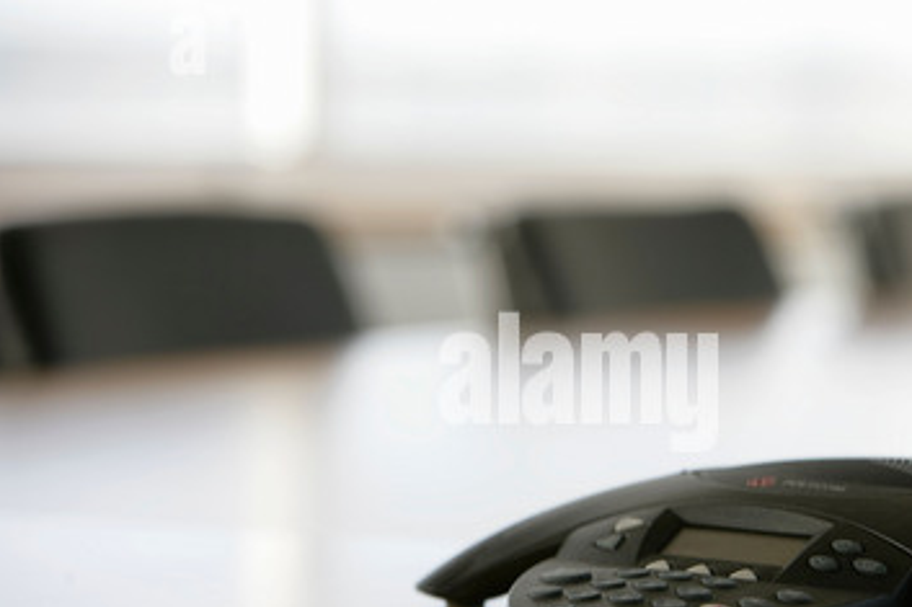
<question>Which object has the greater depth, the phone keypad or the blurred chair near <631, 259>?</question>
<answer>The blurred chair is further.</answer>
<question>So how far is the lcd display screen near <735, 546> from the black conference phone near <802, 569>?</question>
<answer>They're about 0.2 feet apart.</answer>
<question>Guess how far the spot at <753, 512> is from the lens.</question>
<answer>The camera is 4.7 feet from the spot at <753, 512>.</answer>
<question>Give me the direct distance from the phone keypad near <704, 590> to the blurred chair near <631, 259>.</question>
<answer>Estimated: 9.1 feet.</answer>
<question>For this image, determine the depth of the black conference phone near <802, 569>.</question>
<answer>I'd estimate 4.5 feet.</answer>
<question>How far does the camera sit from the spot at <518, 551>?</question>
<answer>It's 4.8 feet away.</answer>
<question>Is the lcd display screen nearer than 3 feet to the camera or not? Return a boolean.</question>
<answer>false</answer>
